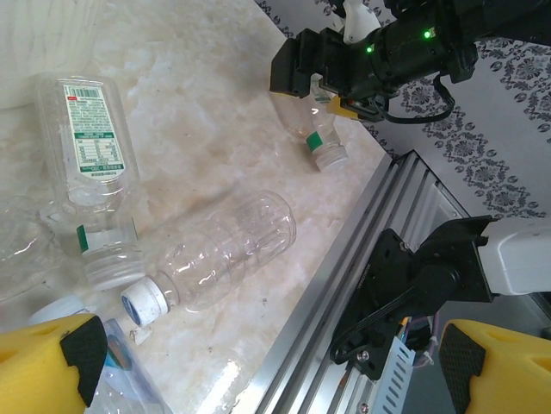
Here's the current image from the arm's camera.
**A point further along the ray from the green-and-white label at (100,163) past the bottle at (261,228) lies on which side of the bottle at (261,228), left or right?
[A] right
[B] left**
A

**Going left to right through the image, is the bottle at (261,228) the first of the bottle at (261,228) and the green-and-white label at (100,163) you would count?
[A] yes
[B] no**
B

